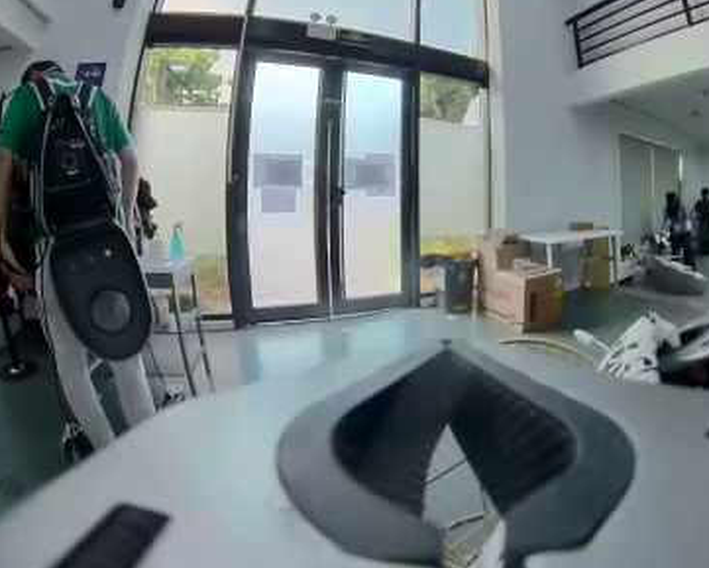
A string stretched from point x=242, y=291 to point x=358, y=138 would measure 1.69 m.
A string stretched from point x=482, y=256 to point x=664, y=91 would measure 3.44 m.
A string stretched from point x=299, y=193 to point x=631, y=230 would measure 5.04 m.
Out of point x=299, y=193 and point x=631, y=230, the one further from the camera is point x=631, y=230.
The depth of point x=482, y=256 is 2.65 m.
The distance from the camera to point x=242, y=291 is 2.70 m.
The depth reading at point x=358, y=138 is 2.54 m.
